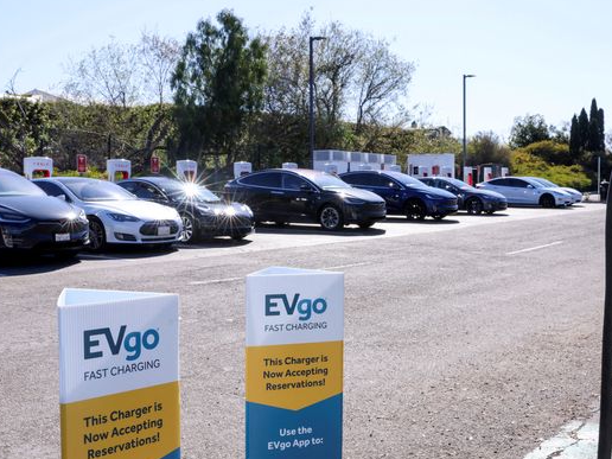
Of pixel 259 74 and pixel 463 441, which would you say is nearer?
pixel 463 441

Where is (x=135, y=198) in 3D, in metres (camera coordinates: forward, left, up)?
(15.60, 3.21, 0.58)

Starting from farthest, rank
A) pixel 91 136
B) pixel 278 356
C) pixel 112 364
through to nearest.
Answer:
pixel 91 136
pixel 278 356
pixel 112 364

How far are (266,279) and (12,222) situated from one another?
10.1 metres

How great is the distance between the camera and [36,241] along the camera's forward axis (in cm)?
1210

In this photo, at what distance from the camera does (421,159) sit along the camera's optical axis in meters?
37.6

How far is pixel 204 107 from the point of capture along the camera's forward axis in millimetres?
36100

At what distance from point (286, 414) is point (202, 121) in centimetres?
3389

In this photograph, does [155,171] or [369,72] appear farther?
[369,72]

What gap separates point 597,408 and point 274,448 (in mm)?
3089

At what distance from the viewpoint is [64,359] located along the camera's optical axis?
2.17 meters

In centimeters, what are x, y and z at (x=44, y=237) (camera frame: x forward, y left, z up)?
(1217, 384, -12)

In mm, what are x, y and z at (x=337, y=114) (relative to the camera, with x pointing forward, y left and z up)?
(42245, -1618, 5911)

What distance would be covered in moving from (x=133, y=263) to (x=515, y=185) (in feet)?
83.6

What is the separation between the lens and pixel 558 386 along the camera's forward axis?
18.9 ft

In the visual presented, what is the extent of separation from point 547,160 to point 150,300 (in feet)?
220

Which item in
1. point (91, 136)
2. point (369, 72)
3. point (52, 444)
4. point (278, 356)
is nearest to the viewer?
point (278, 356)

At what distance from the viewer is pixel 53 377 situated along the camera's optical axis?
5844mm

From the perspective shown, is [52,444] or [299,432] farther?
[52,444]

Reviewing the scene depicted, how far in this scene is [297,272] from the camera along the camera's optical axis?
2.91 m

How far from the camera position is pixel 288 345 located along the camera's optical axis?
2880mm

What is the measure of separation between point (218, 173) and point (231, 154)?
1468mm

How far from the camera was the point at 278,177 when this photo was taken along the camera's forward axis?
20761mm
